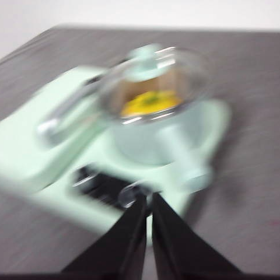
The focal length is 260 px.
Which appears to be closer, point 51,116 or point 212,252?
point 212,252

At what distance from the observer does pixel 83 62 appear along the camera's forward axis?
78.9 centimetres

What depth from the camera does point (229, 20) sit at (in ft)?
2.396

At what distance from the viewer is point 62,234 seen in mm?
386

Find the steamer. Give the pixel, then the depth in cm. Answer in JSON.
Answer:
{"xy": [155, 143], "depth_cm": 33.4}

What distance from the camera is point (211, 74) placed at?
598 millimetres

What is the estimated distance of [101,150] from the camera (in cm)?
41.6

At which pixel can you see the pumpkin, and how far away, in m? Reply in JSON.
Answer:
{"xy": [149, 102], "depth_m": 0.393}

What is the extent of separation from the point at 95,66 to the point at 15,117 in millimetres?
338

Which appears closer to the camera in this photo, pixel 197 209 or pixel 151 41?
pixel 197 209

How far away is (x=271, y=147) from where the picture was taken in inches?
16.54

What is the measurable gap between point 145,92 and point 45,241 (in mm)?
264

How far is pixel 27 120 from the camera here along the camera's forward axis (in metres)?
0.462

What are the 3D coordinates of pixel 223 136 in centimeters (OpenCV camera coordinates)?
(14.7, -0.7, 46.1)

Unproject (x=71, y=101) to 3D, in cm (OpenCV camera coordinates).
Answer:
(-10.3, -5.9, 40.3)

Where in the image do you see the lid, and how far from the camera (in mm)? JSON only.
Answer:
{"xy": [146, 66], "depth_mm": 336}

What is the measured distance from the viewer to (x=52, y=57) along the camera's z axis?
0.854 m

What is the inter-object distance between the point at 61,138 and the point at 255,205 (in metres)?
0.293

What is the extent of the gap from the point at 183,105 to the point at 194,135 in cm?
6.3

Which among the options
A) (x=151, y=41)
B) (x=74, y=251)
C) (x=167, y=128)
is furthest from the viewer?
(x=151, y=41)
